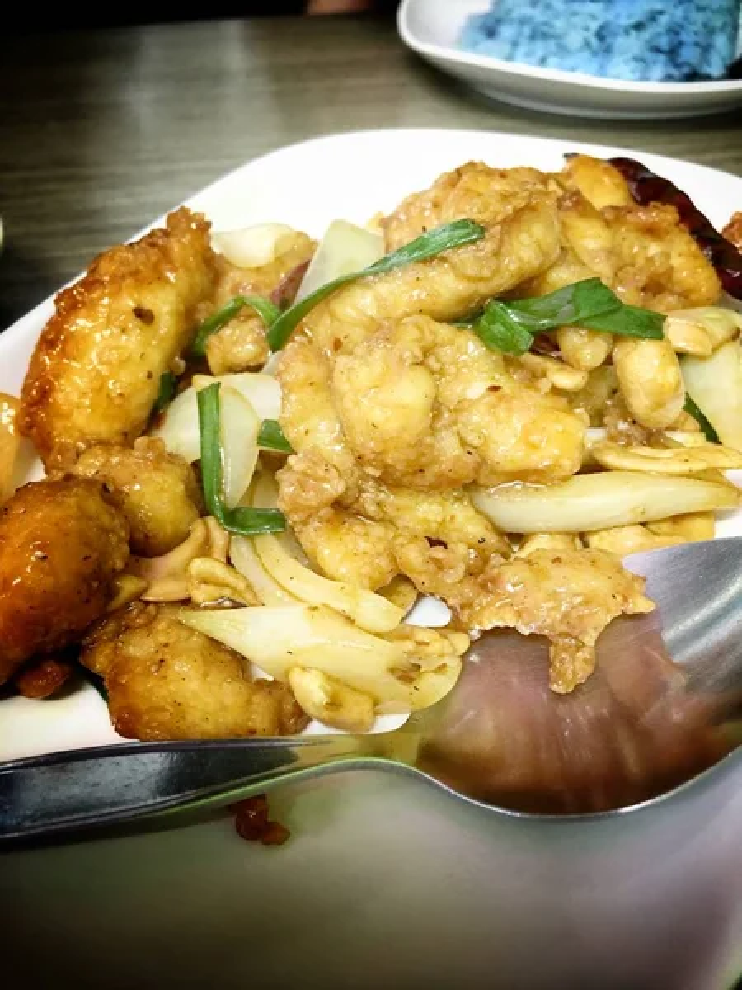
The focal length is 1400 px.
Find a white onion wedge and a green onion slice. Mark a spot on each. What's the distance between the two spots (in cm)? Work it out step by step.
White onion wedge: at (328, 652), depth ≈ 26.5 cm
Green onion slice: at (380, 268), depth ≈ 28.5 cm
Gap in the image plane ≈ 7.7 cm
Depth gap = 28.5 − 26.5 = 2.0 cm
Total distance = √(gap in the image plane² + depth gap²) = √(7.7² + 2.0²) = 8.0 cm
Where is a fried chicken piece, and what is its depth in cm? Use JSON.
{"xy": [116, 340], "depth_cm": 29.8}
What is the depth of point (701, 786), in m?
0.247
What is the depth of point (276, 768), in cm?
24.5
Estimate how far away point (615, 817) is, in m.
0.245
